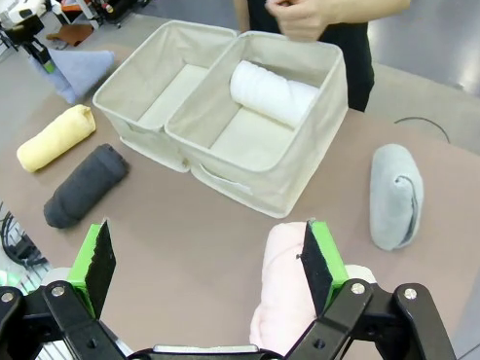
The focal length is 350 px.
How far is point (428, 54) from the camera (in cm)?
175.7
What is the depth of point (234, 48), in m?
0.676
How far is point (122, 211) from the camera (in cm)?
69.6
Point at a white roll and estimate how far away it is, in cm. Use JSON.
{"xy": [282, 99], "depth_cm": 63.2}
